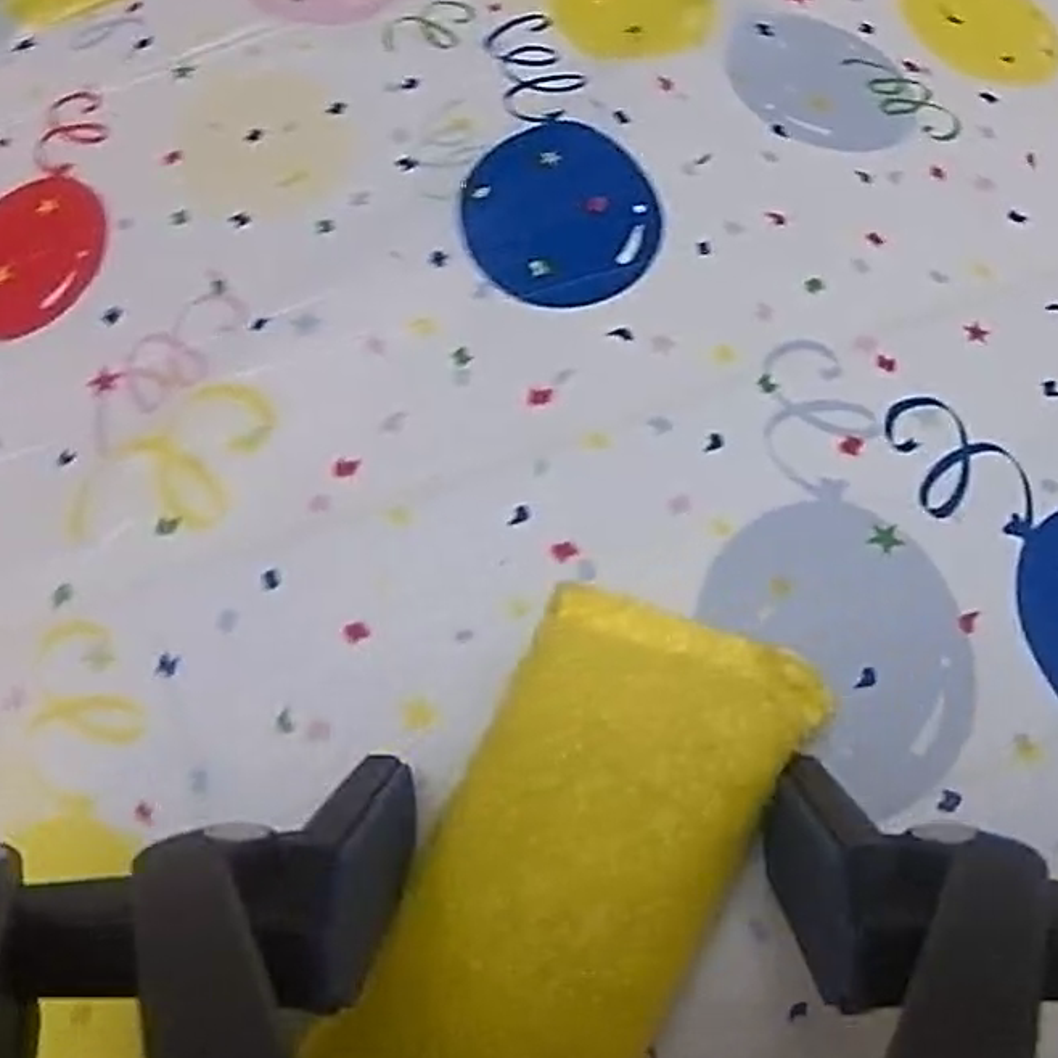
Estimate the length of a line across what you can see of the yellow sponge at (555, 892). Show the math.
Real size ≈ 3.3 cm
Edges: (440, 828), (687, 966)
Size in pixels = √((687 − 440)² + (966 − 828)²) = 283 px
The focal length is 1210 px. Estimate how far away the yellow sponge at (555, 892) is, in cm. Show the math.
Distance = focal length × real size ÷ size in pixels = 1210 × 3.3 ÷ 283 = 14.1 cm
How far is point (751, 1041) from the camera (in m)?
0.152
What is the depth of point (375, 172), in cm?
22.8
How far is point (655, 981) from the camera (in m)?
0.131
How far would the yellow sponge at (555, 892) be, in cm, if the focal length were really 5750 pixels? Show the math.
Distance = focal length × real size ÷ size in pixels = 5750 × 3.3 ÷ 283 = 67.0 cm
